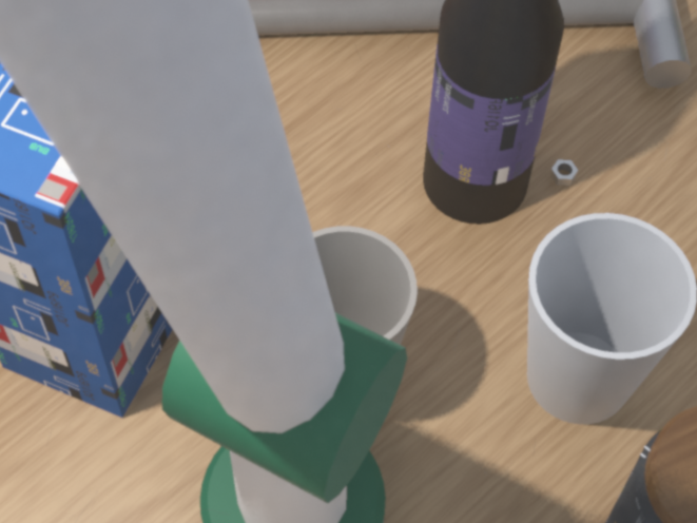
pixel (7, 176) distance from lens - 0.543 metres
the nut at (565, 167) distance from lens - 0.783 metres
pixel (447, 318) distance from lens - 0.736 metres
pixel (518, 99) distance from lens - 0.670 metres
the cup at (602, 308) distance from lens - 0.708 metres
